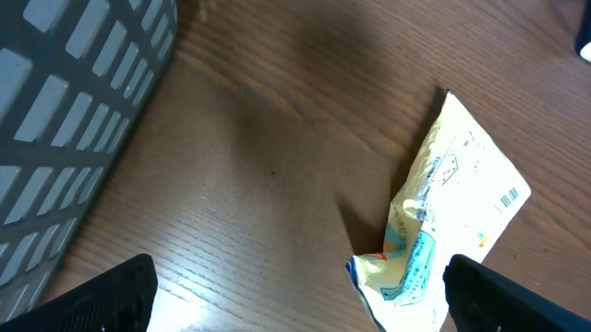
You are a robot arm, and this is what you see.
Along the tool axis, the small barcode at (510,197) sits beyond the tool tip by 6in.
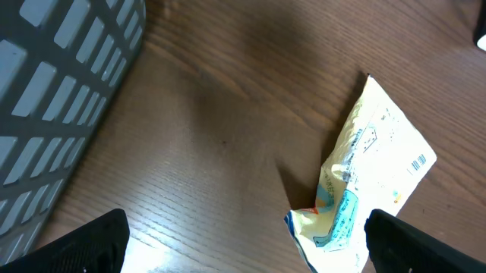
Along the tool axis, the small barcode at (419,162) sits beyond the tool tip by 6in.
